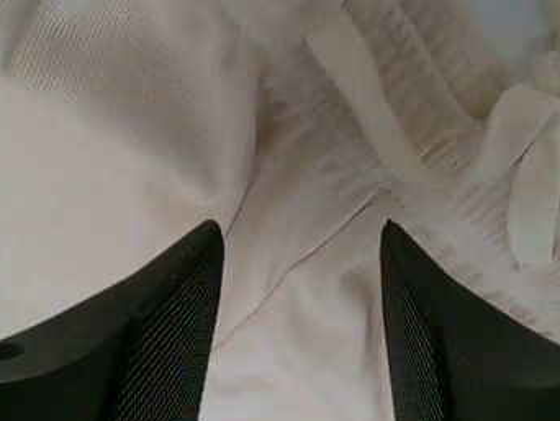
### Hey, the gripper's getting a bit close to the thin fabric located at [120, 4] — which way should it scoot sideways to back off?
right

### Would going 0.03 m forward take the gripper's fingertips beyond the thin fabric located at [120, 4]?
no

